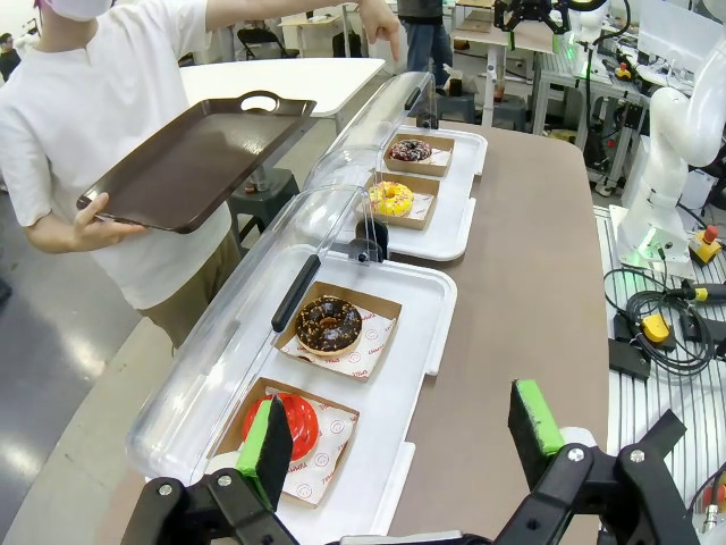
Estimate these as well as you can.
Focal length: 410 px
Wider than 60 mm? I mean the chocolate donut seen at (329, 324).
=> yep
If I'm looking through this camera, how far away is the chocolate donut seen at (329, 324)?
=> 563 mm
